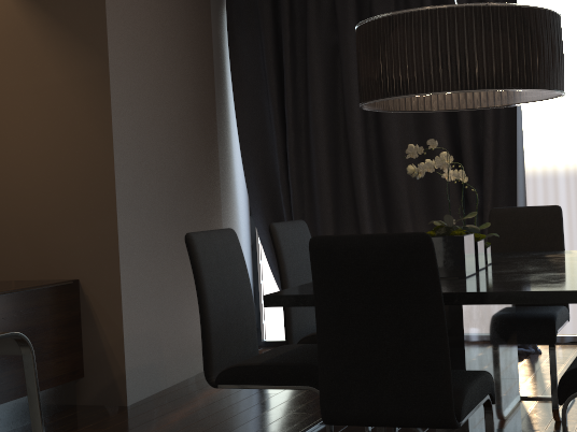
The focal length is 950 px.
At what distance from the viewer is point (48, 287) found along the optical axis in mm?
5091

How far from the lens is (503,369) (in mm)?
3765

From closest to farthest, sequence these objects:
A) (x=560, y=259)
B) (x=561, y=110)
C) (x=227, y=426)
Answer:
(x=560, y=259), (x=227, y=426), (x=561, y=110)

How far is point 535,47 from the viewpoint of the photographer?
10.8ft

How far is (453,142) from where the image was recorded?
20.5 ft

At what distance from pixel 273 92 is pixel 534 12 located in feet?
11.1

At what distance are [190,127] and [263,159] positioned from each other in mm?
794

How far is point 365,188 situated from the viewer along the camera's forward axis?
6257mm

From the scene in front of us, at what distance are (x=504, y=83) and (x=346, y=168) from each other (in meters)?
3.21

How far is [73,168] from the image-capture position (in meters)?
5.30

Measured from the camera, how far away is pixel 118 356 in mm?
5230

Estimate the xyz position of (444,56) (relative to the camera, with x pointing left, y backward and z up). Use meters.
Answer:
(-0.54, -3.25, 0.56)

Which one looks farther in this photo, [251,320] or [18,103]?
[18,103]

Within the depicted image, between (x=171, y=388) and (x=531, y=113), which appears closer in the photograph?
(x=171, y=388)

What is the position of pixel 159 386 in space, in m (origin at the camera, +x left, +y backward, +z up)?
(0.73, -5.56, -0.97)

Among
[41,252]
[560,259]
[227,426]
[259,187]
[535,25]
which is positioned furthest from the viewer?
[259,187]

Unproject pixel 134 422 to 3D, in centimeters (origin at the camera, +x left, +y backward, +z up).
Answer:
(75, -482, -102)

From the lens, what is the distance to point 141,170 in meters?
5.46

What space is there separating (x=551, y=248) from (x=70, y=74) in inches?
108

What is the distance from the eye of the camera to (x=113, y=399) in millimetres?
5255

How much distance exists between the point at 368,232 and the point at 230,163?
1.11 metres

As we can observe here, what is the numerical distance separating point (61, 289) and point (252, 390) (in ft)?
3.84

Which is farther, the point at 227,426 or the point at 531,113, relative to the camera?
the point at 531,113
